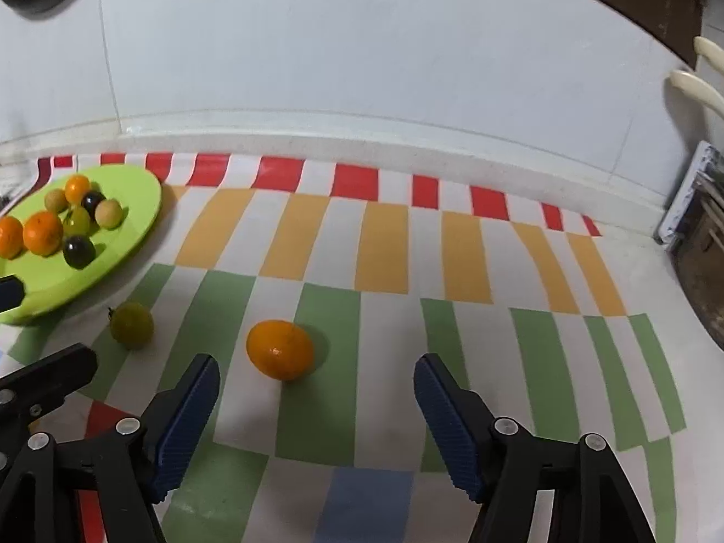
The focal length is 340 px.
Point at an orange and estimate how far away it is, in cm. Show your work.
Location: (280, 348)
Endpoints: (280, 320), (280, 380)
Span in the image = 380 - 320 = 60 px
Physical span ~ 3.1 cm
Distance from the camera = focal length * physical span / span in the image = 340 * 3.1 / 60 = 17.6 cm
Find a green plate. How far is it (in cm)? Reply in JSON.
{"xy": [136, 213], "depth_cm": 25.9}
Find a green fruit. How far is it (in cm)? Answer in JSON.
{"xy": [132, 324], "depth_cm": 17.2}
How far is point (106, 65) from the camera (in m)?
0.275
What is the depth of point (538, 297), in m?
0.219
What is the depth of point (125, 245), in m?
0.224
